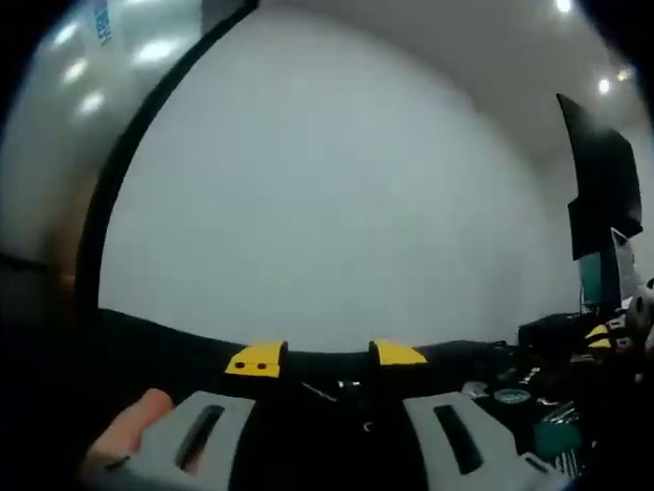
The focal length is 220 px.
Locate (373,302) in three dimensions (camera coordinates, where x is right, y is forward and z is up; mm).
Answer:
(127, 593, -157)

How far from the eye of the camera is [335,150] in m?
0.616

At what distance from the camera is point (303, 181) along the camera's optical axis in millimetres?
571

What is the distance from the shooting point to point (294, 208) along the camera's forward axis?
1.814 ft

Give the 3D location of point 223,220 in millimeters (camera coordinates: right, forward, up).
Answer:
(-248, 489, 60)

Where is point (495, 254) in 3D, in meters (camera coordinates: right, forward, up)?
(0.809, 0.841, -0.047)

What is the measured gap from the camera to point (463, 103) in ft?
3.183

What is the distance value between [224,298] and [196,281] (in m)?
0.080

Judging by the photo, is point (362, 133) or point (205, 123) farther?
point (362, 133)

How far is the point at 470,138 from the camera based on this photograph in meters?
0.906

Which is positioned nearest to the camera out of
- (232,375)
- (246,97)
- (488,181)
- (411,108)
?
(232,375)

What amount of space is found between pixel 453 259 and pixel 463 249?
0.076 meters

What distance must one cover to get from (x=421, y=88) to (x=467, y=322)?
111.2 cm

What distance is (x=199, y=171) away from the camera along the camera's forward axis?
47.9 cm

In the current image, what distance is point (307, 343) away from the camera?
0.516 metres

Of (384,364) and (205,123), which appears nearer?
(384,364)

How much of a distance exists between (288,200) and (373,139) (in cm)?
36.6

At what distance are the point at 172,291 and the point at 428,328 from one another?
0.756 meters

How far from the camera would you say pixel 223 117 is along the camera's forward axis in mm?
514

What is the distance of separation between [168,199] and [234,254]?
0.229 m

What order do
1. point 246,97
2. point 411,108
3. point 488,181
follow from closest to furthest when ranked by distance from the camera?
point 246,97 < point 411,108 < point 488,181

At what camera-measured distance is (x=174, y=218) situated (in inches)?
17.48

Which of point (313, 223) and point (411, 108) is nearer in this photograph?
point (313, 223)
